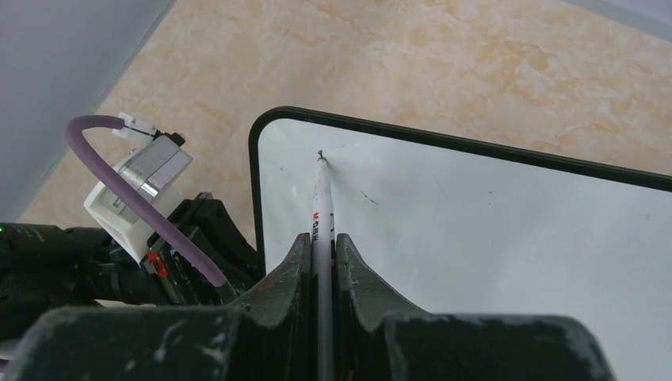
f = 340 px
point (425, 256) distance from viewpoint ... 7.9 in
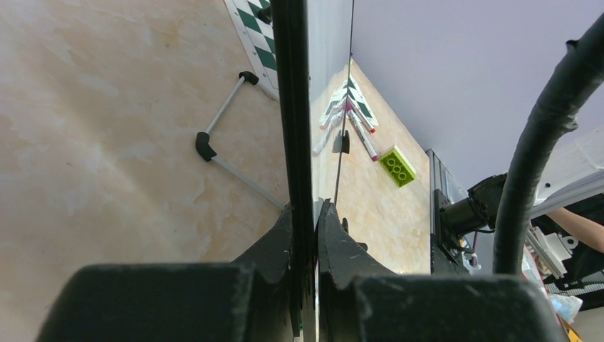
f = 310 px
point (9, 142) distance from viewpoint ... 6.5 in
